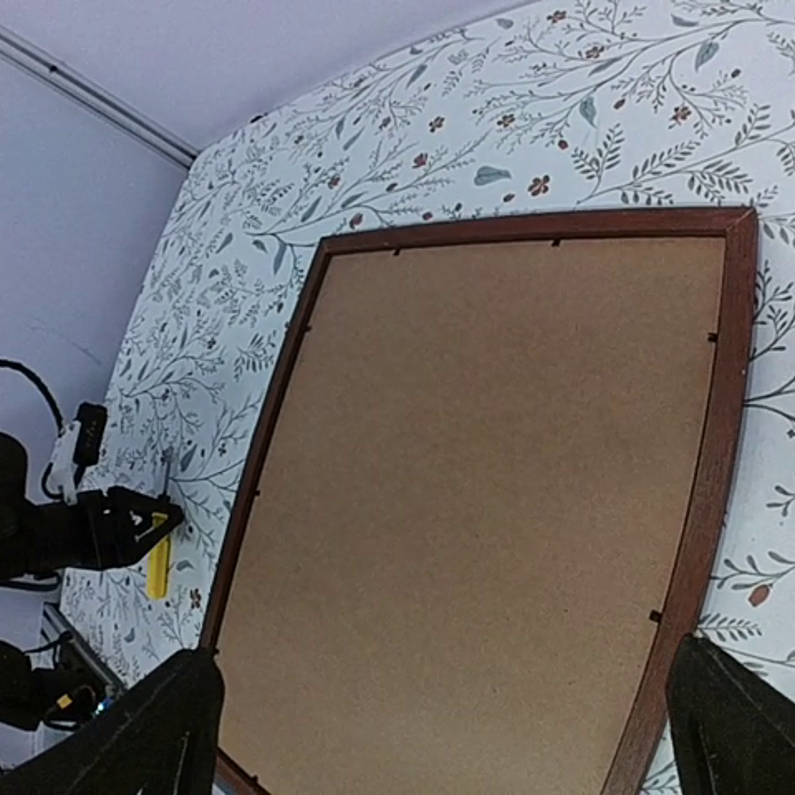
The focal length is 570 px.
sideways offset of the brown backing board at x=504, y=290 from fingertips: 4.2 cm right
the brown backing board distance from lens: 33.8 cm
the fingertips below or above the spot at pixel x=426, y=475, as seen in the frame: below
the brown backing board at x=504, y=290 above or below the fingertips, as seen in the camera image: above
